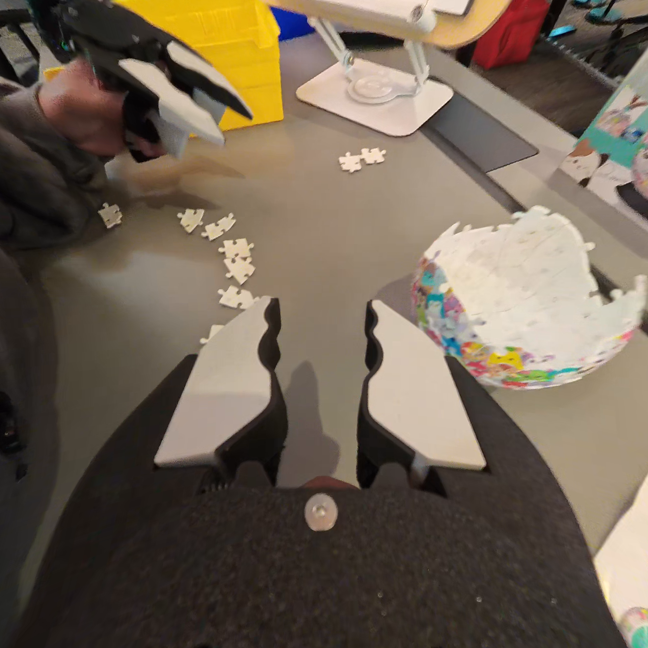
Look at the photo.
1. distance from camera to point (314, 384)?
Point (314, 384) appears at a camera distance of 9.5 in.
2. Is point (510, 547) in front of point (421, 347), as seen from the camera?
Yes
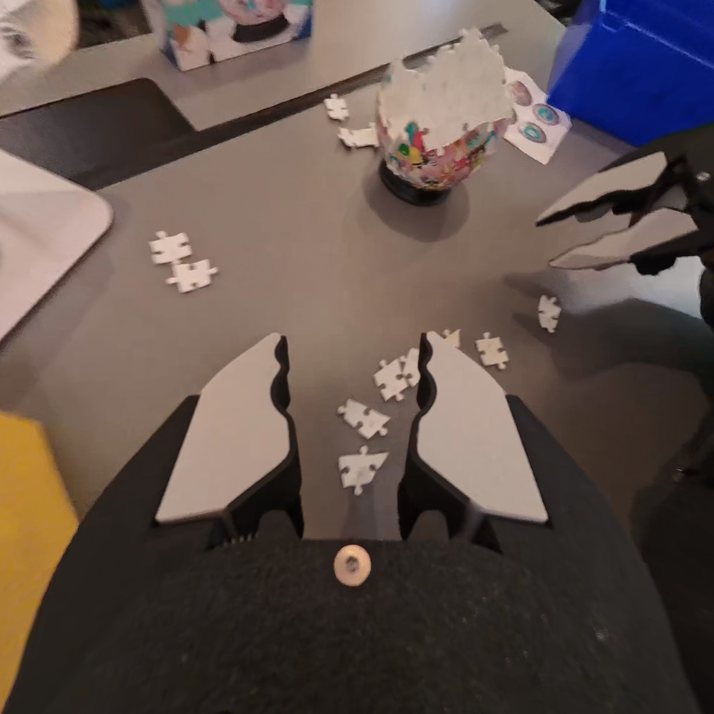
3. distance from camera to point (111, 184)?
Point (111, 184) appears at a camera distance of 11.3 in.
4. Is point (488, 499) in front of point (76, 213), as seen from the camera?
Yes
